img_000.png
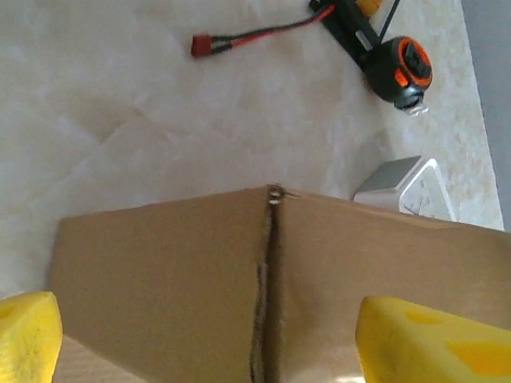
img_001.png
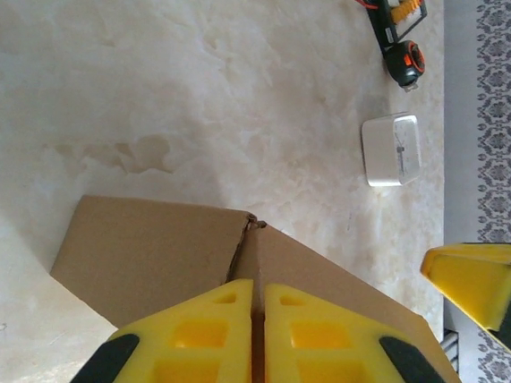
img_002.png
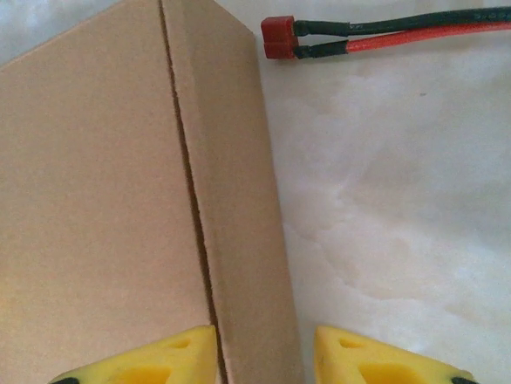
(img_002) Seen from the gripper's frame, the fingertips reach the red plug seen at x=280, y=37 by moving 6 millimeters right, 76 millimeters up and 67 millimeters forward.
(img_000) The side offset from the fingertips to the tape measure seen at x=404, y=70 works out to 162 millimeters right.
